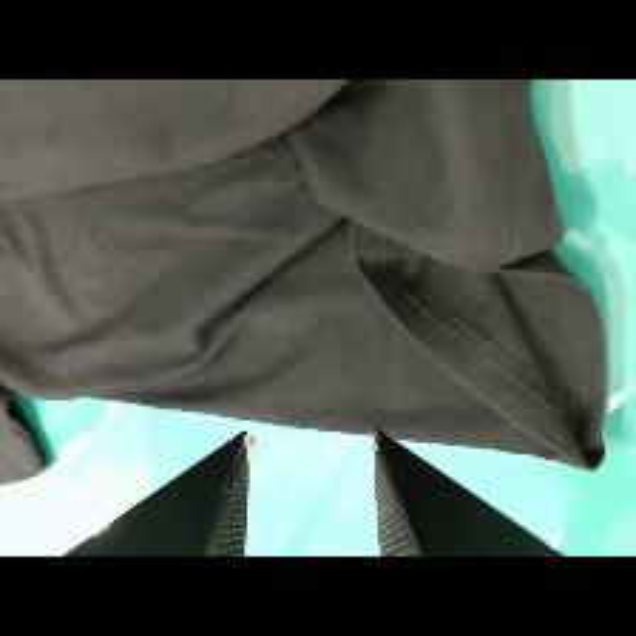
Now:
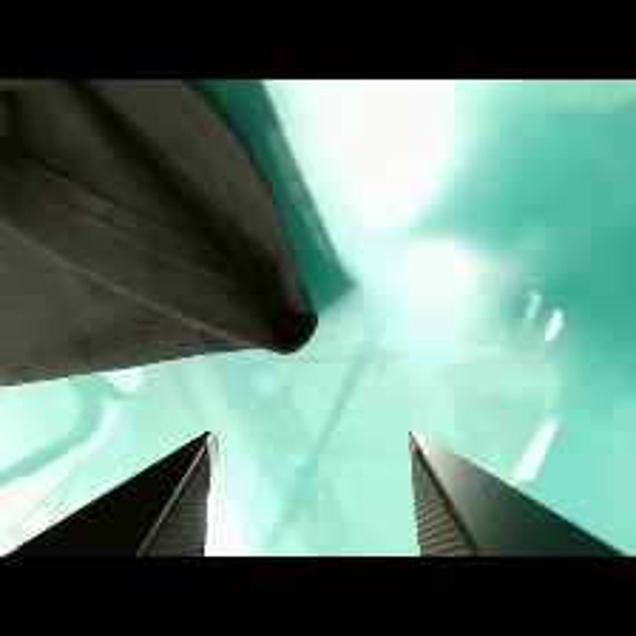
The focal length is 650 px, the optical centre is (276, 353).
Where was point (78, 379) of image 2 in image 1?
[300, 432]
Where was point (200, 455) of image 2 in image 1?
on the gripper
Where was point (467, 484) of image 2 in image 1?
on the gripper
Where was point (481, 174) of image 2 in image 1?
out of view
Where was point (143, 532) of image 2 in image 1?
on the gripper
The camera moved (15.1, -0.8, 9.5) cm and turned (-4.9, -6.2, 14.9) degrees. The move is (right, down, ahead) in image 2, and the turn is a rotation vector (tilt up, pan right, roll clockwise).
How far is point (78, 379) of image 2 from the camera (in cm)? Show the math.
Same point in image 1: (300, 432)
Lens distortion: small
Corrected for the turn = (300, 432) rotated by (4.9, 6.2, -14.9) degrees = (382, 359)
Shift in x = 382 - 78 = 304 px
Pixels from centre = 382 - 276 = 106 px
Depth = (focal length * move right - pixels from centre * move ahead) / shift = (650 * 15.1 - 106 * 9.5) / 304 = (9815 - 1007) / 304 = 8808 / 304 = 29.0 cm
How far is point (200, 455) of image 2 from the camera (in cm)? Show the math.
Same point in image 1: it moves with the camera, so can't triangulate
Estimated depth ≈ 14.8 cm
